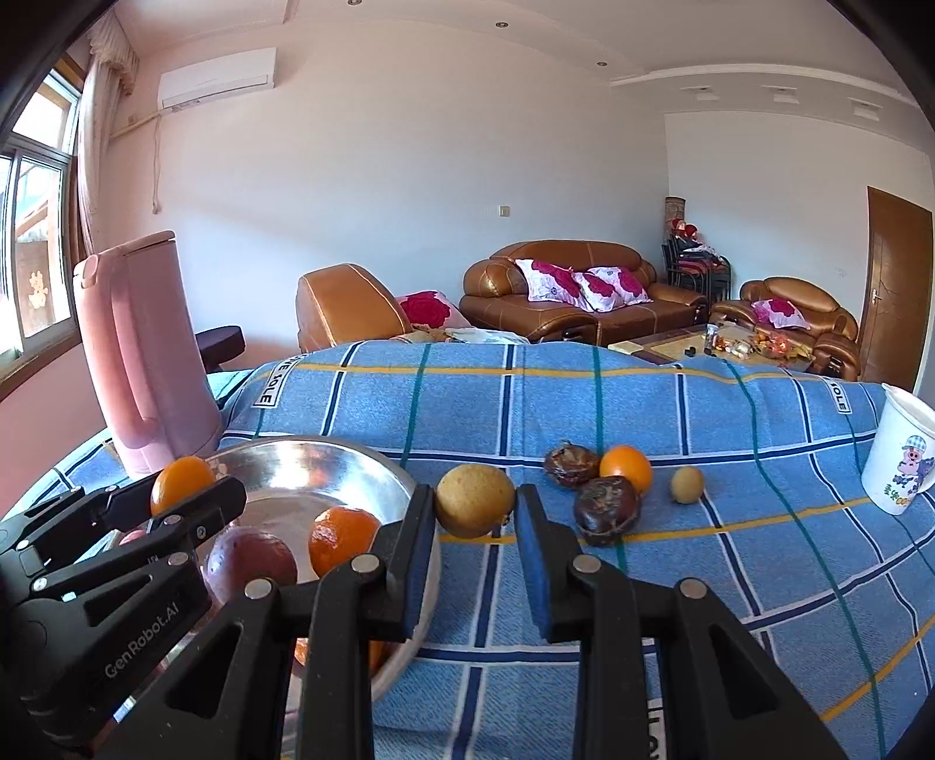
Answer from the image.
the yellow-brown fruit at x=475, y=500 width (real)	2.6 centimeters.
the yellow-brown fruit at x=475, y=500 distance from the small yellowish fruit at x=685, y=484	18.7 centimeters.
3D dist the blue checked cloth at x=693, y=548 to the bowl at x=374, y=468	21.6 centimeters.
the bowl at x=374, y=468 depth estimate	22.5 centimeters.
